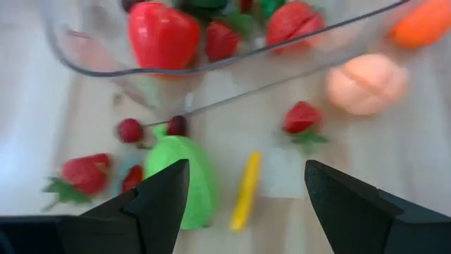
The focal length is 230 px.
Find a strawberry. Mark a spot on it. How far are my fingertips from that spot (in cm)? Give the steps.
Where the fingertips would meet: at (248, 169), depth ~ 11.0 cm
Strawberry: at (223, 39), depth ~ 19.3 cm
Ahead = object depth - fingertip depth = 19.3 - 11.0 = 8.3 cm
Right of the fingertips ~ -1.4 cm
Down from the fingertips ~ -9.5 cm
Straight-line distance = sqrt(ahead**2 + right**2 + down**2) = sqrt(8.3**2 + (-1.4)**2 + (-9.5)**2) = 12.7 cm
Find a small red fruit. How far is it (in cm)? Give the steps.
Pixel: (130, 130)
Opposite edges: (117, 130), (144, 130)
Span in pixels = 144 - 117 = 27 px
Physical span ~ 2.1 cm
Distance = focal length * physical span / span in pixels = 230 * 2.1 / 27 = 17.9 cm
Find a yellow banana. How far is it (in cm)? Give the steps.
Pixel: (251, 177)
Opposite edges: (236, 232), (258, 151)
Span in pixels = sqrt((258 - 236)**2 + (232 - 151)**2) = 84 px
Physical span ~ 6.7 cm
Distance = focal length * physical span / span in pixels = 230 * 6.7 / 84 = 18.3 cm
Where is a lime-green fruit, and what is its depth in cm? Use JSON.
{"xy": [176, 147], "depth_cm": 16.5}
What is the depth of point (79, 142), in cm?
20.3
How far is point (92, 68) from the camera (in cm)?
22.0
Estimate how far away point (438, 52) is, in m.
0.224
